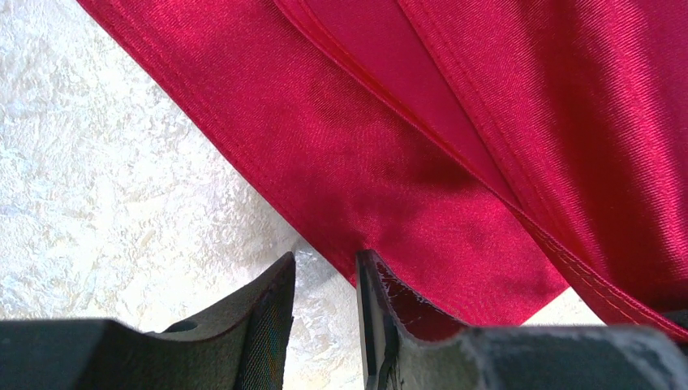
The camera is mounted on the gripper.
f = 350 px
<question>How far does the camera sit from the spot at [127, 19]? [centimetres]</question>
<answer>11.1 cm</answer>
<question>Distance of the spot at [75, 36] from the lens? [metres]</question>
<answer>0.111 m</answer>
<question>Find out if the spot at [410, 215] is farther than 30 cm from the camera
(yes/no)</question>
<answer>no</answer>
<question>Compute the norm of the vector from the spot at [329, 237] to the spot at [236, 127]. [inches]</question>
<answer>2.3 in</answer>
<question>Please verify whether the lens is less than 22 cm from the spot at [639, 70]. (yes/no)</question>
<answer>yes</answer>
